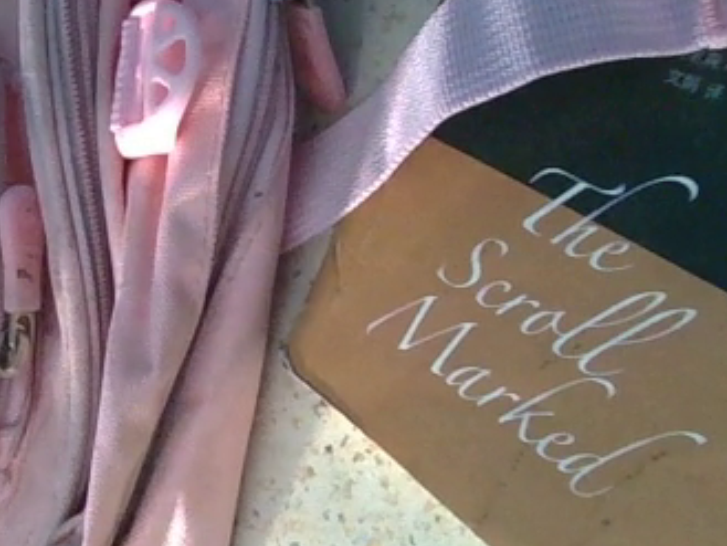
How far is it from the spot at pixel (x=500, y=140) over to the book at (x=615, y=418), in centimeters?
I get 5.8 centimeters.
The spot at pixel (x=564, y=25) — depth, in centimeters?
The depth is 16.0 centimeters.
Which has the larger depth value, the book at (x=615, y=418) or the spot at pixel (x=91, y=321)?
The spot at pixel (x=91, y=321).
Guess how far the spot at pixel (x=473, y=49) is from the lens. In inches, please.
The camera is 6.5 inches from the spot at pixel (x=473, y=49).
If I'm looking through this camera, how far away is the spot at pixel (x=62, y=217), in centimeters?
19.5 centimeters from the camera.
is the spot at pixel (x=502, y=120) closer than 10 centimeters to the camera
No.
